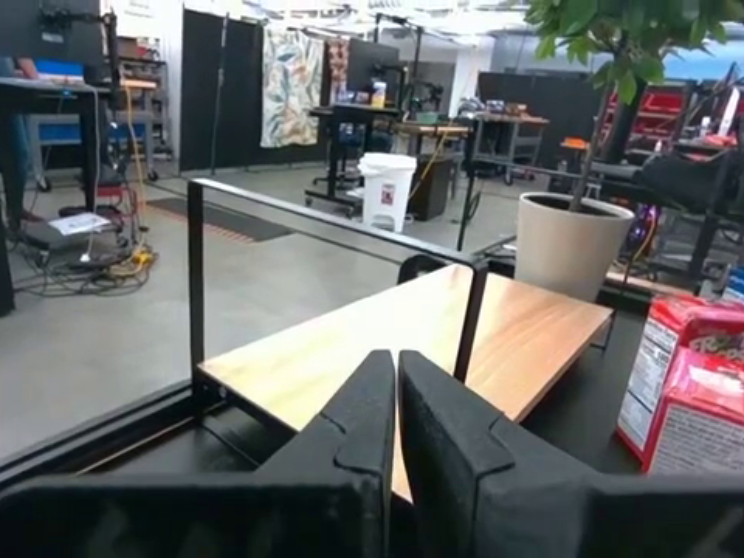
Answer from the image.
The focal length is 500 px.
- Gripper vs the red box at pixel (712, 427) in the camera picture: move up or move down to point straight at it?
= down
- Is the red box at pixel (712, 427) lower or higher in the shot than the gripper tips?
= lower
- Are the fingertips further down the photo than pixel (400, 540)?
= no
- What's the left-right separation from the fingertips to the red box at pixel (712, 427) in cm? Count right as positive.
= +21.8
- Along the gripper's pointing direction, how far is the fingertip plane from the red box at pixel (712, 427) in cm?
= 16.8
